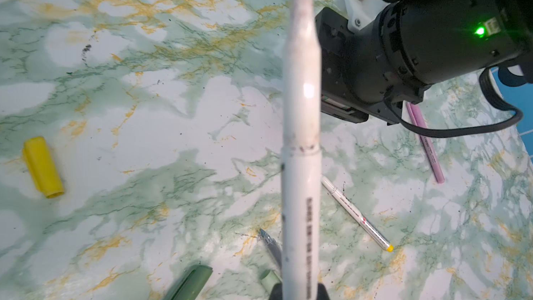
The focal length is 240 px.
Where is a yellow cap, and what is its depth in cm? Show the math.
Location: (42, 166)
Endpoints: (30, 138), (53, 197)
Span in pixels = sqrt((53 - 30)**2 + (197 - 138)**2) = 63 px
Real span ~ 4.3 cm
Distance = focal length * real span / span in pixels = 240 * 4.3 / 63 = 16.4 cm
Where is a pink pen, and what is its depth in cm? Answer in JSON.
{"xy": [426, 145], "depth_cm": 38.5}
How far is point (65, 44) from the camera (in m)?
0.206
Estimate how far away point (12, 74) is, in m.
0.185
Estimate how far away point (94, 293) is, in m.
0.171
